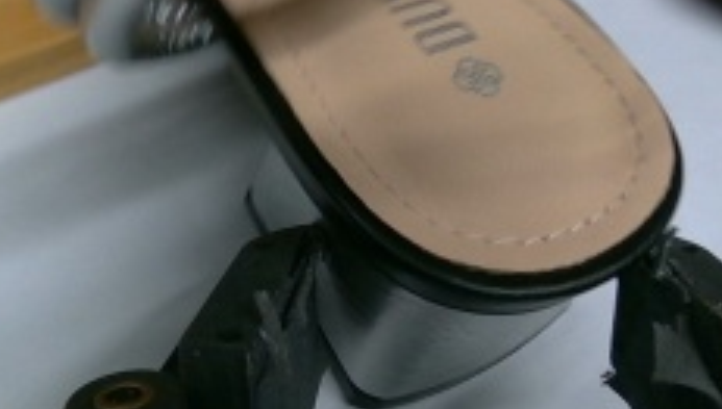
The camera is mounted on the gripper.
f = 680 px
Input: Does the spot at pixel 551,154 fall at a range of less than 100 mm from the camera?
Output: yes
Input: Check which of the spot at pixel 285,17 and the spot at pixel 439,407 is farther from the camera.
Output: spot at pixel 439,407
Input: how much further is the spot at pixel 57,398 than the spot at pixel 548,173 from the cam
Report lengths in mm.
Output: 35
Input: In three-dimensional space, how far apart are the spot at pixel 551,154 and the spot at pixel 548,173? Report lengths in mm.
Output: 3
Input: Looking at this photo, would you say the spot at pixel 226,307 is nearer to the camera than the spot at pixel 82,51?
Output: yes
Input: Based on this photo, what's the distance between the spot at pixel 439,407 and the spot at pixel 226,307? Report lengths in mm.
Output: 61
